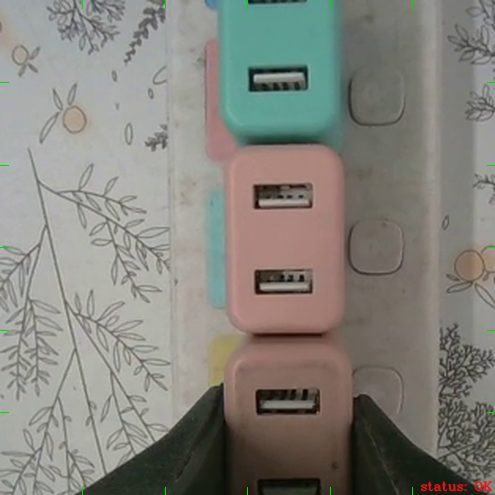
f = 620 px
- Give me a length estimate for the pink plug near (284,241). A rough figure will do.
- 4 centimeters
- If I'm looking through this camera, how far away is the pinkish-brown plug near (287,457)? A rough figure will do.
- 13 centimeters
